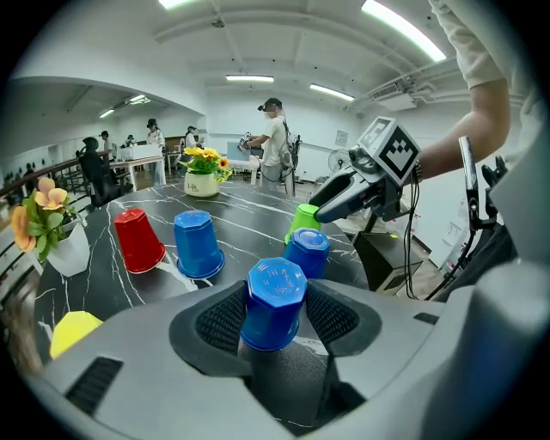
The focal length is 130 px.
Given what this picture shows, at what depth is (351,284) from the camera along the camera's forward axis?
18.5 cm

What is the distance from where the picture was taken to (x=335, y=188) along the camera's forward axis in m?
0.246

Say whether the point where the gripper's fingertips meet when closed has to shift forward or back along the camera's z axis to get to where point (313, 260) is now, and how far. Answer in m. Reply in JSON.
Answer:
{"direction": "forward", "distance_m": 0.024}

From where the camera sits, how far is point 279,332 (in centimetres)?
9.1

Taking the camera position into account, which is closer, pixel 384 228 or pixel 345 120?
pixel 384 228

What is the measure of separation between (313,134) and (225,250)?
5.214 m

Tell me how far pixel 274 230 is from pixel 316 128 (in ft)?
17.056

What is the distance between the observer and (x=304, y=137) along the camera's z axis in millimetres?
4207

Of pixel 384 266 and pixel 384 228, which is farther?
pixel 384 228

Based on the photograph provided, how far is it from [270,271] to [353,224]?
5.646 ft

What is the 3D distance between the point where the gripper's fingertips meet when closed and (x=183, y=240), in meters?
0.125

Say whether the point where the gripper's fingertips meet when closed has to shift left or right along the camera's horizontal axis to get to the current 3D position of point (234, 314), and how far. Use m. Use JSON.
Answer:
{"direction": "left", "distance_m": 0.035}

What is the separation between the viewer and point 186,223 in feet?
0.444

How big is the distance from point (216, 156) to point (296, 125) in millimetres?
4845

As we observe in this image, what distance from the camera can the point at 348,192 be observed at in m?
0.181

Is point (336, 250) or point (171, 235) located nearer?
point (171, 235)

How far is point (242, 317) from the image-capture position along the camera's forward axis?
0.271 ft

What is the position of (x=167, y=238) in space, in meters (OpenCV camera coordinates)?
(-0.210, 0.040, 0.209)

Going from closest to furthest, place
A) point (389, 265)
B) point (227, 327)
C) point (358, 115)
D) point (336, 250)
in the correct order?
point (227, 327) → point (336, 250) → point (389, 265) → point (358, 115)

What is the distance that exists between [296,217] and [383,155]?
16.4 cm

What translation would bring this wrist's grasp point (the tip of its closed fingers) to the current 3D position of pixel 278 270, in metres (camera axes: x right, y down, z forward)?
(-0.005, -0.012, -0.013)

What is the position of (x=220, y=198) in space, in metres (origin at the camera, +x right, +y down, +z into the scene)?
(-0.189, -0.069, 0.430)

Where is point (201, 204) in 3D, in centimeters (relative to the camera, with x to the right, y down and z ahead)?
(-22.5, -4.3, 36.8)

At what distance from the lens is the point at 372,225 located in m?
1.098

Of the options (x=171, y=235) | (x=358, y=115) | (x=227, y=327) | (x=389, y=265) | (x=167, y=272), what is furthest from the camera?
(x=358, y=115)

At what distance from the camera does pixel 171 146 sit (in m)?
3.776

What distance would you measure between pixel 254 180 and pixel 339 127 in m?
4.688
